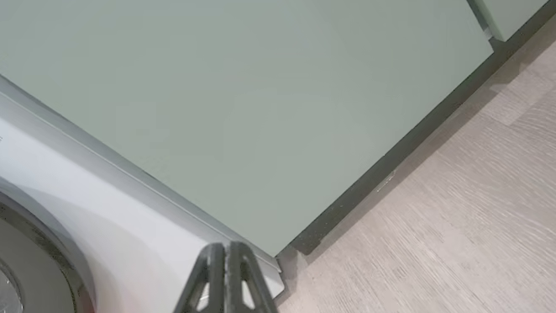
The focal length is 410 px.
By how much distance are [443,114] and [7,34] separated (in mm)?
572

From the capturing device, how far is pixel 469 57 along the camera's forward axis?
60.8cm

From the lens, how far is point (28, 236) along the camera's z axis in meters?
0.441

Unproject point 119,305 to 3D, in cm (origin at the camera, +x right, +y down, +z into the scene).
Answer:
(-24.0, 22.6, 57.9)

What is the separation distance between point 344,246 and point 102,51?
473mm

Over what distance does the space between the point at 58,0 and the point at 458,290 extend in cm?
56.2

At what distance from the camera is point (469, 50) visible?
1.975 feet

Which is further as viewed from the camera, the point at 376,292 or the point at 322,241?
the point at 322,241

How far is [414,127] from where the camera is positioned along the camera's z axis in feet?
2.079

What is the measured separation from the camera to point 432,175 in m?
0.670

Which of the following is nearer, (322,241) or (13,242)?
(13,242)

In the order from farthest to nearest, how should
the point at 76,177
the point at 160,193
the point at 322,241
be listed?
the point at 322,241, the point at 160,193, the point at 76,177

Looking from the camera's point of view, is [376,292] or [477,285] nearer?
[477,285]

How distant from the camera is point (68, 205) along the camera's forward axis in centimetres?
48.3

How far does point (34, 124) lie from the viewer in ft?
1.458

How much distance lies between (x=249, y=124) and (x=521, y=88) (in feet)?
1.357

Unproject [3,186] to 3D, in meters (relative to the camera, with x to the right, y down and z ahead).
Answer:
(-0.323, 0.032, 0.451)

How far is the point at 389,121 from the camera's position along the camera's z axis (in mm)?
608

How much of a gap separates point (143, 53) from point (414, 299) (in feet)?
1.516

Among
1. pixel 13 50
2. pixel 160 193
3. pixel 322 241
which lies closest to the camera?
pixel 13 50

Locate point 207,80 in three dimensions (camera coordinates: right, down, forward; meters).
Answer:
(-0.082, -0.088, 0.496)

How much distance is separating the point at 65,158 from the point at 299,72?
299 millimetres

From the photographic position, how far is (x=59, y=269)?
18.43 inches
